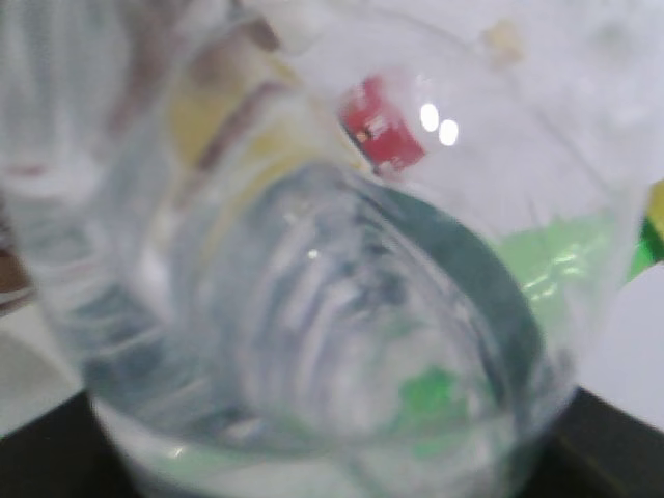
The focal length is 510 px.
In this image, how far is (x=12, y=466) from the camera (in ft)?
0.201

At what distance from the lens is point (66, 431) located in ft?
0.230

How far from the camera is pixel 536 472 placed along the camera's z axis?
0.062 meters

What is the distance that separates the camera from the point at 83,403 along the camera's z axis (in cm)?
7.7
